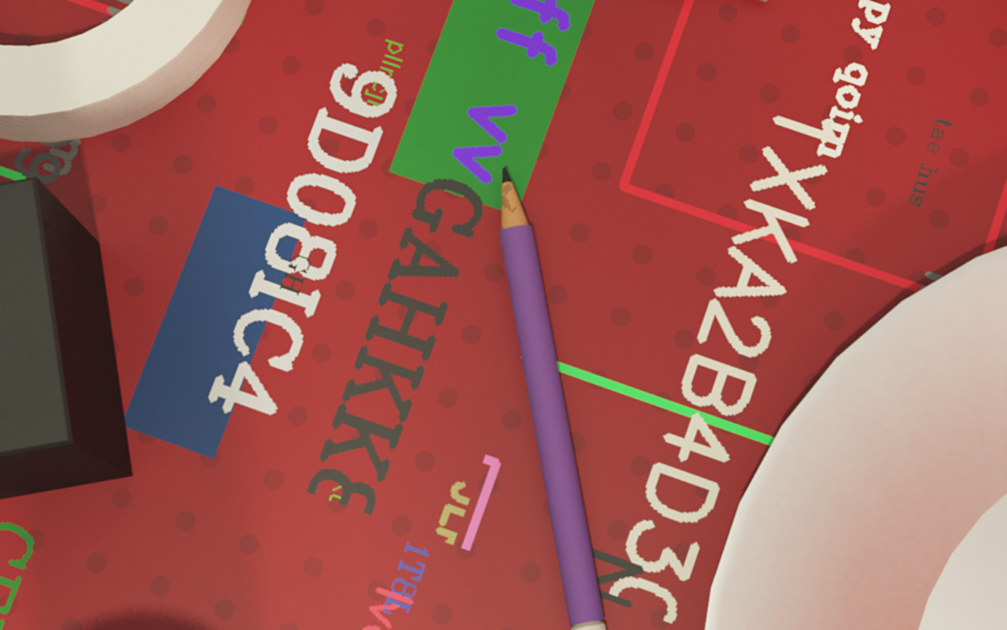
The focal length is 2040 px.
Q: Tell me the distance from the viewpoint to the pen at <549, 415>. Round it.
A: 49 cm
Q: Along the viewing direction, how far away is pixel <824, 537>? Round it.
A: 48 cm
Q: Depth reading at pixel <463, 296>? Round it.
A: 51 cm
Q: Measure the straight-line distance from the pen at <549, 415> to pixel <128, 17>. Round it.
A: 14 cm
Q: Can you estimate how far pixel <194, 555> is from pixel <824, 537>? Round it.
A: 15 cm
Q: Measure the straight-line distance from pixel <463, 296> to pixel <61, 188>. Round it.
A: 11 cm
